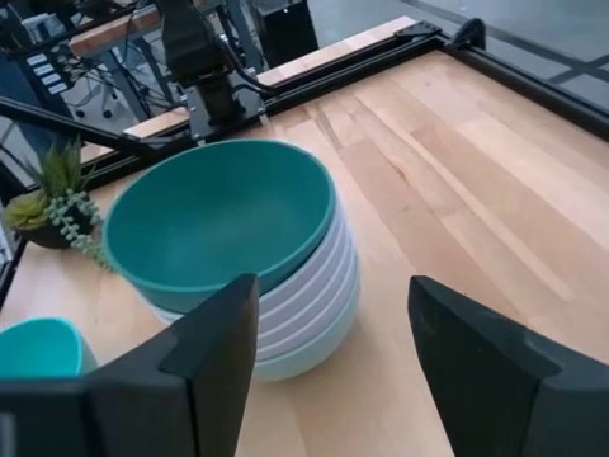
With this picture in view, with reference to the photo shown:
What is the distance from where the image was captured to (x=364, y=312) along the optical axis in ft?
1.17

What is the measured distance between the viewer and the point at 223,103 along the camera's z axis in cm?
63.6

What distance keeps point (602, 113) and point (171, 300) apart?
46.7cm

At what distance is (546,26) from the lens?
2.56 metres

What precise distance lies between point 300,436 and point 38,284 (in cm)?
42.0

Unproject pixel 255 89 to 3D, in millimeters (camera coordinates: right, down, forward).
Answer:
(-83, -236, 691)

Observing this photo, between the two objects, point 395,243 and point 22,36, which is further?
point 22,36

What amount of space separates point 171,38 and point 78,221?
0.28 metres

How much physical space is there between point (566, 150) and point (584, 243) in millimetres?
130

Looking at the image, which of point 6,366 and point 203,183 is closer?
point 203,183

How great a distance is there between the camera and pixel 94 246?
0.52 meters

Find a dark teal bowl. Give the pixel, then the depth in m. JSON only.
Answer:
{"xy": [218, 222], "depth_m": 0.317}

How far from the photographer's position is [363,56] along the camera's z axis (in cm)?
69.8

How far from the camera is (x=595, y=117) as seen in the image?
1.400 feet

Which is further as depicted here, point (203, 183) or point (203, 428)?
point (203, 183)

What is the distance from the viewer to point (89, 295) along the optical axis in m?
0.48

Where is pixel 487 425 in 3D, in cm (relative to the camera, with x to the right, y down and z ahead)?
(3.2, 3.5, 7.2)

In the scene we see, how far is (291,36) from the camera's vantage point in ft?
8.17
